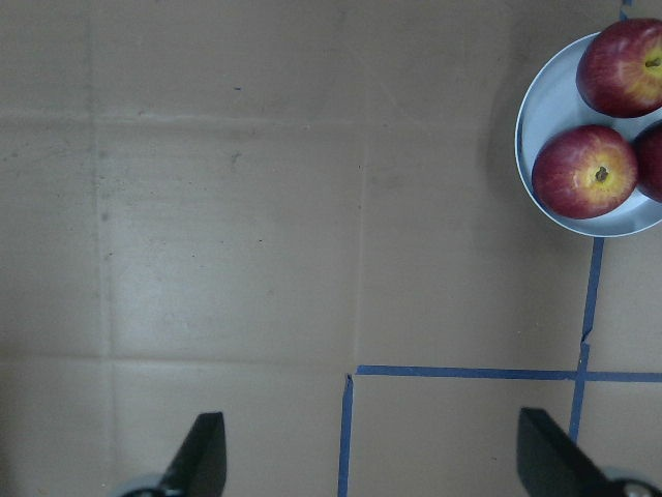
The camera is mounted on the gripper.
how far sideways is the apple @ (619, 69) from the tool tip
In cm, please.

The arm's lateral step to align the jaws with the apple @ (619, 69) is 21.3 cm right.

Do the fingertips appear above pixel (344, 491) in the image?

Yes.

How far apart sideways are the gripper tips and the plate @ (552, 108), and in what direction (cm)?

Laterally, the plate @ (552, 108) lies away from the gripper tips by 19.0 cm right.

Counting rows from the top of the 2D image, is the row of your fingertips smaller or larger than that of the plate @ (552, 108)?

The row number is larger for the fingertips.

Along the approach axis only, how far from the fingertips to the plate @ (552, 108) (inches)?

Along the tool axis, the plate @ (552, 108) sits beyond the tool tip by 11.7 in.

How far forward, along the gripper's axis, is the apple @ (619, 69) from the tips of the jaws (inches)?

The forward offset of the apple @ (619, 69) from the gripper's fingertips along the gripper's axis is 9.1 in.

